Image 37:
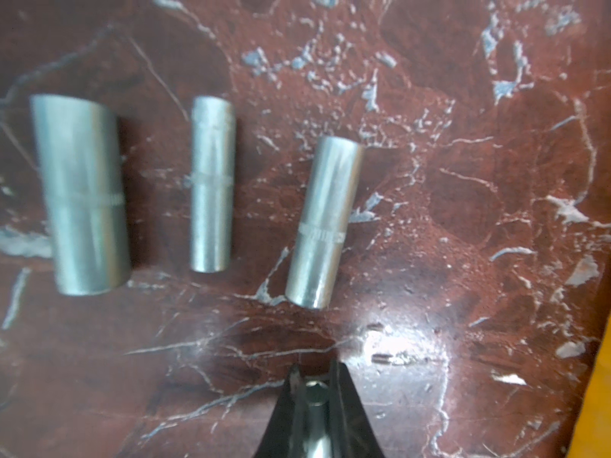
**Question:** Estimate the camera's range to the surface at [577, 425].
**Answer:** roughly 10 centimeters

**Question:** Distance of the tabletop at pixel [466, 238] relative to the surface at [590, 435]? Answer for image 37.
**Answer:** roughly 9 centimeters

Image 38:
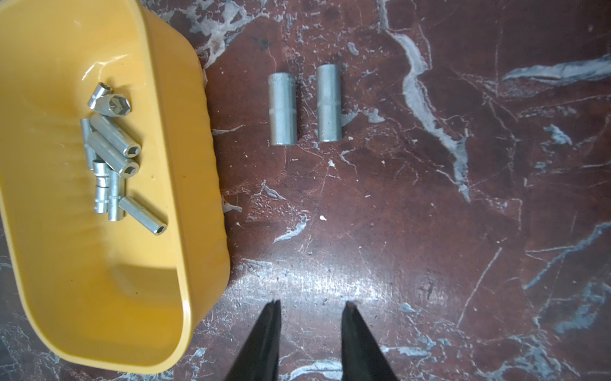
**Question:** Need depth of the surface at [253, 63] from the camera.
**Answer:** roughly 18 centimeters

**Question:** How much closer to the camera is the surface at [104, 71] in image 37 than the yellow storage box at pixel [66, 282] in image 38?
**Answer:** 14 centimeters

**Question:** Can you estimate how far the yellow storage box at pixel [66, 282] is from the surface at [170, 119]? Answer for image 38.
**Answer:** roughly 19 centimeters

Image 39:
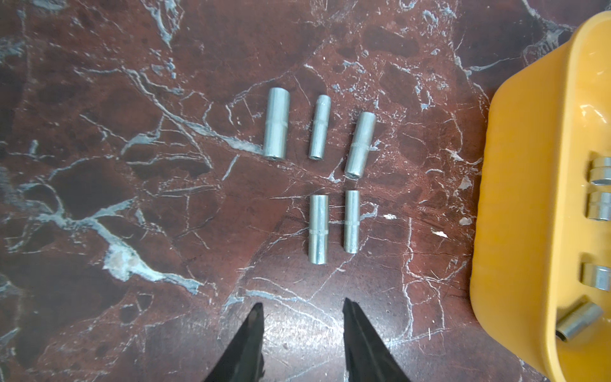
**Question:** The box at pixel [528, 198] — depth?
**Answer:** roughly 15 centimeters

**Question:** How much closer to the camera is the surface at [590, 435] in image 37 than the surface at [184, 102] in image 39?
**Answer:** 6 centimeters

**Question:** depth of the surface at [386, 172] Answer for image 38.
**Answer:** roughly 17 centimeters

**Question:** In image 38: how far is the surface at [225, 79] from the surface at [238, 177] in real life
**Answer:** roughly 8 centimeters

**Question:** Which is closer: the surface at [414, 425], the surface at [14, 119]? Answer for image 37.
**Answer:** the surface at [14, 119]

